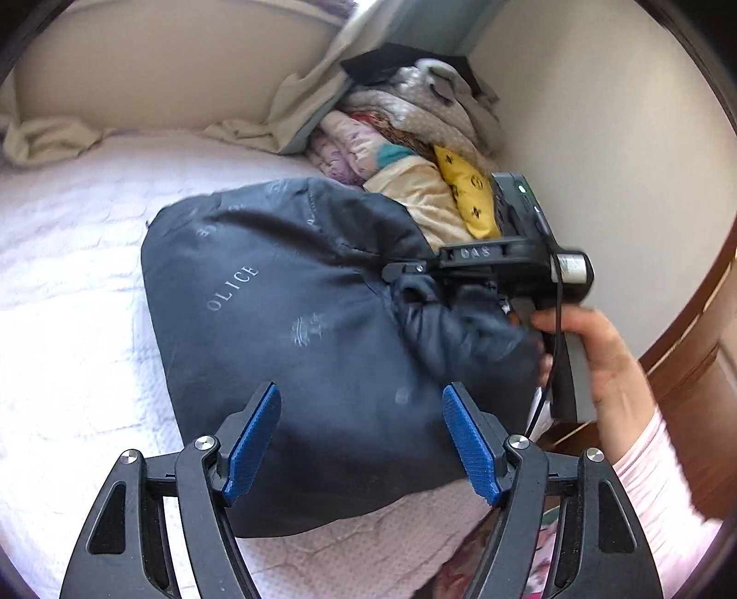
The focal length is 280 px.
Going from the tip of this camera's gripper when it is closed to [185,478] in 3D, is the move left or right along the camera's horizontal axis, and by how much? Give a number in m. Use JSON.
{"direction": "left", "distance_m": 0.044}

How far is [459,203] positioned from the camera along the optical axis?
708 millimetres

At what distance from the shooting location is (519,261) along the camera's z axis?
16.6 cm

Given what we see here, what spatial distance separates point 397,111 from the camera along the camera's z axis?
1.998ft

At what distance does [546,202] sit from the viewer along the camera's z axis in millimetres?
784

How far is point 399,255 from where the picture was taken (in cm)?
24.5

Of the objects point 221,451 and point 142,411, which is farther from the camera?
point 142,411

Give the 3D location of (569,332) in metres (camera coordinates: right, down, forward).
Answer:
(0.157, 0.015, 0.171)

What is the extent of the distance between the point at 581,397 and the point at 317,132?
3.033 ft

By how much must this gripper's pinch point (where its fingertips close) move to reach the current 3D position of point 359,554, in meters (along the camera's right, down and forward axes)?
(0.000, 0.163, 0.041)

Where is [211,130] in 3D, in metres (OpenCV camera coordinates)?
(-0.473, -0.585, 0.674)

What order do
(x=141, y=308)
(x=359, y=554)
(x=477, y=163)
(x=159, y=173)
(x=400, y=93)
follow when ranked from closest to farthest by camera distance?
(x=359, y=554)
(x=141, y=308)
(x=159, y=173)
(x=400, y=93)
(x=477, y=163)

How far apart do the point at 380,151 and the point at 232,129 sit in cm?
48.6

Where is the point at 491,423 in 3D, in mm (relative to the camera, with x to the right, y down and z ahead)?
(43, 36, 81)

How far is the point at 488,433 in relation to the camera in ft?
0.25

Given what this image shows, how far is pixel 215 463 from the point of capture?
0.215 feet

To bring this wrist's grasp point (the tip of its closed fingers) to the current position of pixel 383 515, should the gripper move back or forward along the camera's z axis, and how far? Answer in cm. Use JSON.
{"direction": "forward", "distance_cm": 7.3}

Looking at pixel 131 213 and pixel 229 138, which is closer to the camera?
pixel 131 213

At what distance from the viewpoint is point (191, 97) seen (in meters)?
0.58

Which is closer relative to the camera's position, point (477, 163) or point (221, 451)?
point (221, 451)

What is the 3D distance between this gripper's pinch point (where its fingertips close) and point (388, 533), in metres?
0.17

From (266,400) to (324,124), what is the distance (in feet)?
2.80

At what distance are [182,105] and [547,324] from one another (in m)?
1.05

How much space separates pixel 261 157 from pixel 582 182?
3.350 feet

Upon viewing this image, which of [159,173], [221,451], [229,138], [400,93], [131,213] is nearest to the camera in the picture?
[221,451]

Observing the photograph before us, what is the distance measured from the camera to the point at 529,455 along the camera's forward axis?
0.06 m

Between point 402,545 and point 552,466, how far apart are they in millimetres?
204
